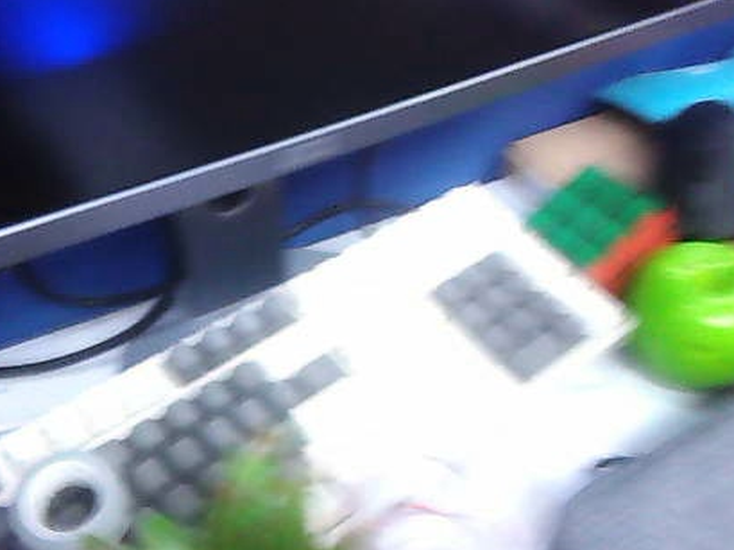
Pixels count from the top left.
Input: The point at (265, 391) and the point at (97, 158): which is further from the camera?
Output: the point at (265, 391)
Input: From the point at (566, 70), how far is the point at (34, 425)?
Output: My estimate is 30.0 centimeters.
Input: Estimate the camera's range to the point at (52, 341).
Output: Looks like 48.8 centimeters.
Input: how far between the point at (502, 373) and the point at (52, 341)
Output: Approximately 27.0 centimeters.
